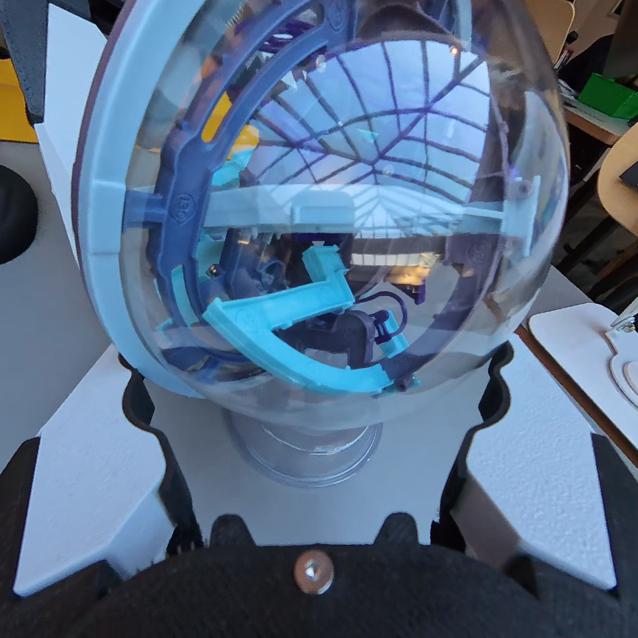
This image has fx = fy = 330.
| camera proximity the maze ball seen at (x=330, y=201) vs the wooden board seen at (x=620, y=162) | The maze ball. |
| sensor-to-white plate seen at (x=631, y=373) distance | 32.9 cm. |
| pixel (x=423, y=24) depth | 8.0 cm. |
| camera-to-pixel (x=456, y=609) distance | 4.3 cm. |
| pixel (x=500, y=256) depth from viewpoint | 9.2 cm. |
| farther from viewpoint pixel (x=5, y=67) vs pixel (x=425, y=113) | Pixel (x=5, y=67). |
